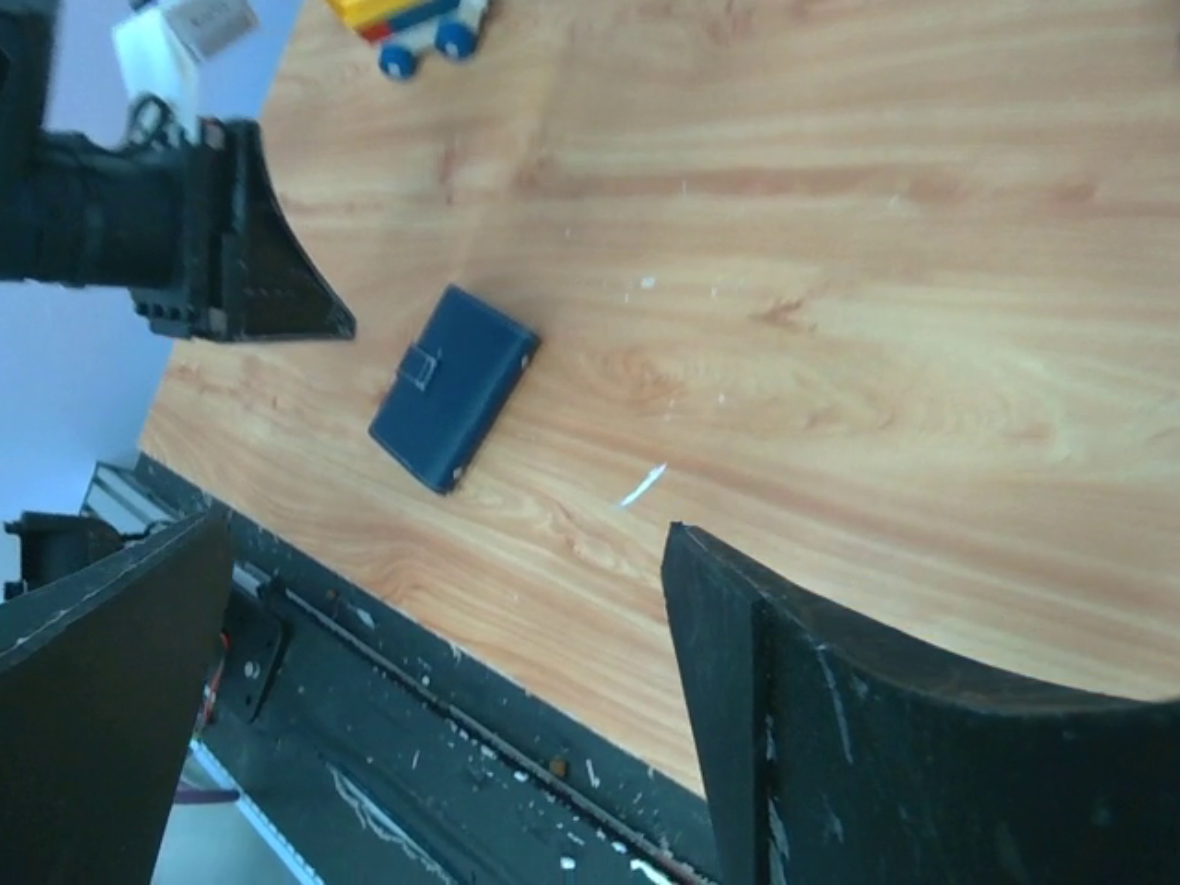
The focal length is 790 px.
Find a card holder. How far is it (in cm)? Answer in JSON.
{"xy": [469, 354], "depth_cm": 44.7}
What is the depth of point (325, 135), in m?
0.669
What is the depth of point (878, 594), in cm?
29.1
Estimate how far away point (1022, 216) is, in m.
0.291
